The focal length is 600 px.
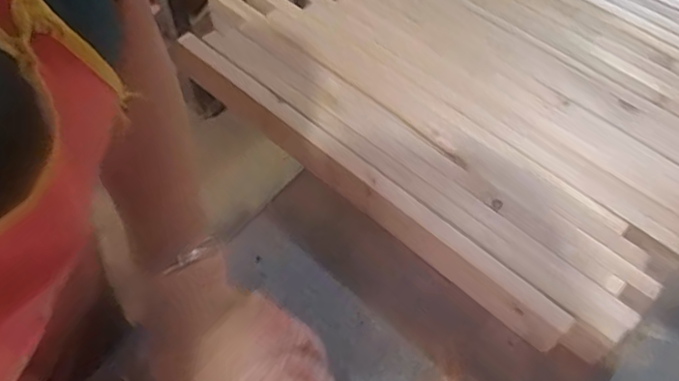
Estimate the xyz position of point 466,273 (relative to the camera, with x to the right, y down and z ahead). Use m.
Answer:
(0.118, 0.077, 0.558)

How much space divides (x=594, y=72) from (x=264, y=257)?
1.368 ft

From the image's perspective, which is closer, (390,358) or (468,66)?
(390,358)

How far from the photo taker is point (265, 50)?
2.248ft

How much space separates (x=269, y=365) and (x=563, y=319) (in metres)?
0.248

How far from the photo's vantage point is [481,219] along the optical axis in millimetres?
563

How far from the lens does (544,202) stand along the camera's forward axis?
57.2cm

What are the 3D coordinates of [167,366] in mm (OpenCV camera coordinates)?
(-127, 131, 446)

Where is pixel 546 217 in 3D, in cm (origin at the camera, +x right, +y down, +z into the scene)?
(19.3, 2.5, 56.3)

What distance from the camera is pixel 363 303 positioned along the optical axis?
0.577 metres

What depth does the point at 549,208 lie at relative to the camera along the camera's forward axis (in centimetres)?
56.8

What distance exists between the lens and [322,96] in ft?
2.100

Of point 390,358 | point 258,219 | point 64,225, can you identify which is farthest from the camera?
point 258,219

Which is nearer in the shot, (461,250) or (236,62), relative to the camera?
(461,250)

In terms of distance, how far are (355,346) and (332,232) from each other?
4.76 inches

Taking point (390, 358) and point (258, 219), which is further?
point (258, 219)

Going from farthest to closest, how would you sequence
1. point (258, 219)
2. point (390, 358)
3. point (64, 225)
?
point (258, 219) → point (390, 358) → point (64, 225)

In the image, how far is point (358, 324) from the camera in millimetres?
564

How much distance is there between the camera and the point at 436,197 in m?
0.576

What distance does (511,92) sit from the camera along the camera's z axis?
2.140 ft

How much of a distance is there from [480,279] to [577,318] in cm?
8.8

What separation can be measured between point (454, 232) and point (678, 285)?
229 mm

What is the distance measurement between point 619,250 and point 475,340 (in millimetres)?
154
